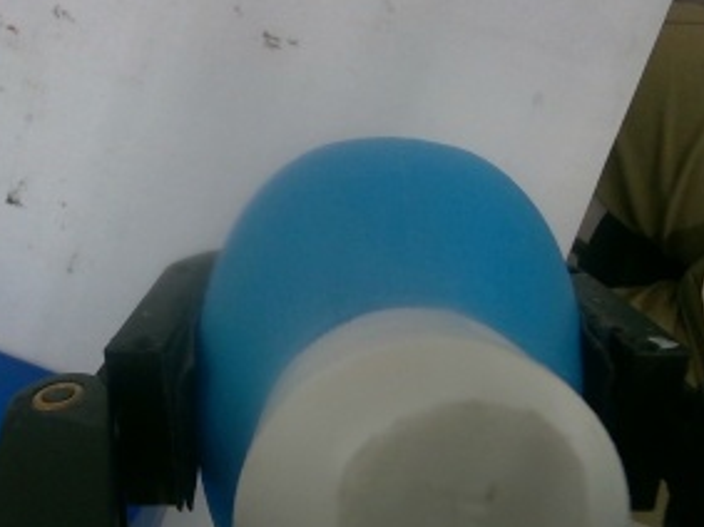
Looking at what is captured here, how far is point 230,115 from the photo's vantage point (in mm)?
246

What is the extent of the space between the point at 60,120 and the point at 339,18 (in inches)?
5.43

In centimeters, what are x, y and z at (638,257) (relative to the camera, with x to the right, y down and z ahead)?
(24.9, -0.6, 48.7)

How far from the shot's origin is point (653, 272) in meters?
0.483

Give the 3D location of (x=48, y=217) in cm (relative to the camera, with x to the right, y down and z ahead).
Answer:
(-14.6, -2.2, 24.9)

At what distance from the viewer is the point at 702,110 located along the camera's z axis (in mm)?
371

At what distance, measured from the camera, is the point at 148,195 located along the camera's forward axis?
249 millimetres

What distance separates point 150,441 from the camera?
0.075 metres

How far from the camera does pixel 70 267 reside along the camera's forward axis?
25.2 cm

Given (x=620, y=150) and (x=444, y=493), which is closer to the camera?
(x=444, y=493)

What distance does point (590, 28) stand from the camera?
0.809ft

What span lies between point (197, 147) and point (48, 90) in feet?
0.246

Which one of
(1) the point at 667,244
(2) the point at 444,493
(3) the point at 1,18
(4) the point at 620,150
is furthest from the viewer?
(1) the point at 667,244

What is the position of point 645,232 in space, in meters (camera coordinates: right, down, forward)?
(0.237, -0.025, 0.451)

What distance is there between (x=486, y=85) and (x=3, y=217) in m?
0.236

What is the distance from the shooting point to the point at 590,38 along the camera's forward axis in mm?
247

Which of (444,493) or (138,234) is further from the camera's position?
(138,234)

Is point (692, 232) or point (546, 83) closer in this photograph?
point (546, 83)

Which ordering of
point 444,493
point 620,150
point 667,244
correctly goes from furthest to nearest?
point 667,244 > point 620,150 > point 444,493

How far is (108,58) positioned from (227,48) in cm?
5.6

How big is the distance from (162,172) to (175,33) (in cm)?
6.4

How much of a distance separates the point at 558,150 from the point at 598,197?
0.222 m

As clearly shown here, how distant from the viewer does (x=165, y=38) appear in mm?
240
